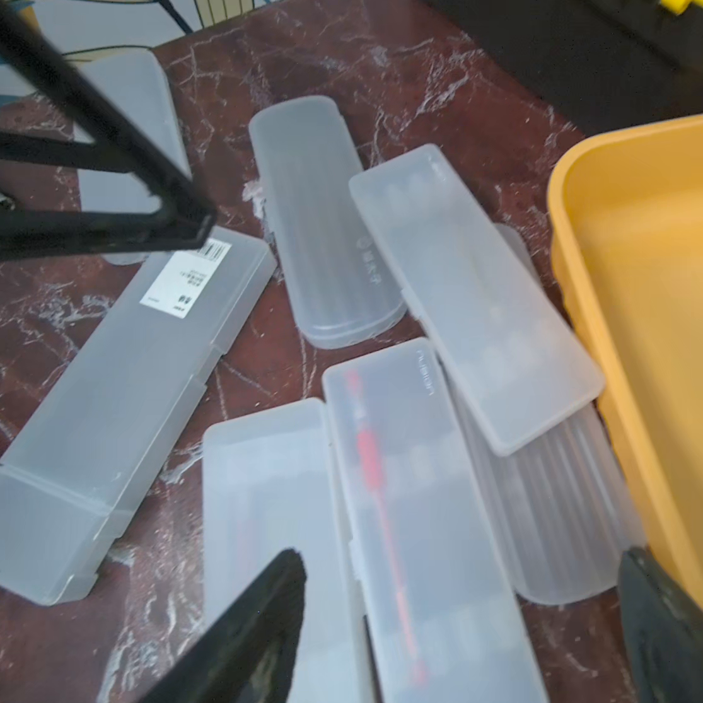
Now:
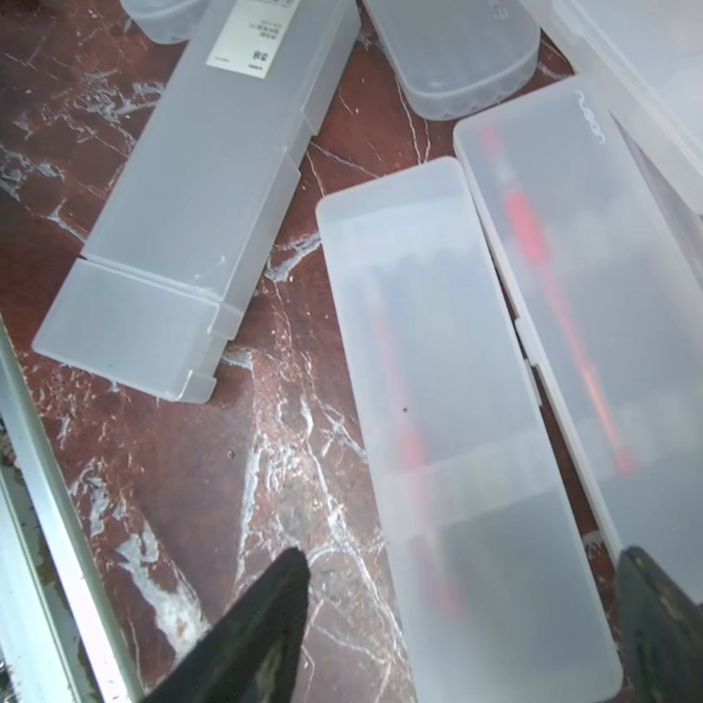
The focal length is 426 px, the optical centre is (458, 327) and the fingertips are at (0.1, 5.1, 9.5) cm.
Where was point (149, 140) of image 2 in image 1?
[85, 357]
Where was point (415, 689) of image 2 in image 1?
out of view
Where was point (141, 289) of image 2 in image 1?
[43, 498]
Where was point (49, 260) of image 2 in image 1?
out of view
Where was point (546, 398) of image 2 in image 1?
[364, 611]
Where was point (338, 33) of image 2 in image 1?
[251, 282]
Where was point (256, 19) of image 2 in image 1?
[187, 268]
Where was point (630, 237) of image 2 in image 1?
[450, 468]
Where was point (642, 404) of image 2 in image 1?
[441, 618]
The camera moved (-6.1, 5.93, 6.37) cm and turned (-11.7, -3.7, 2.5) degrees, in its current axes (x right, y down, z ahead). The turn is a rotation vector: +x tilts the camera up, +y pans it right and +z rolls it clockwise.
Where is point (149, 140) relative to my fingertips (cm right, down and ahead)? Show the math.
Same point in image 1: (85, 357)
Lens distortion: small, but non-square pixels can throw off triangulation
Estimated depth ≈ 20.2 cm
Right of the camera ≈ -14.7 cm
Down from the camera ≈ -8.3 cm
Offset = (right, down, depth) - fingertips = (-14.7, -8.3, 20.2) - (0.1, 5.1, 9.5) = (-14.8, -13.4, 10.7) cm
Between the fingers? no
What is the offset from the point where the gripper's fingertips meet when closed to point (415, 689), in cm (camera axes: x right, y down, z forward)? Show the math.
Same point in image 1: out of view, so can't triangulate
Estimated depth ≈ 15.2 cm
Right of the camera ≈ -1.5 cm
Down from the camera ≈ 12.1 cm
Offset = (right, down, depth) - fingertips = (-1.5, 12.1, 15.2) - (0.1, 5.1, 9.5) = (-1.6, 7.0, 5.7) cm
Between the fingers? no
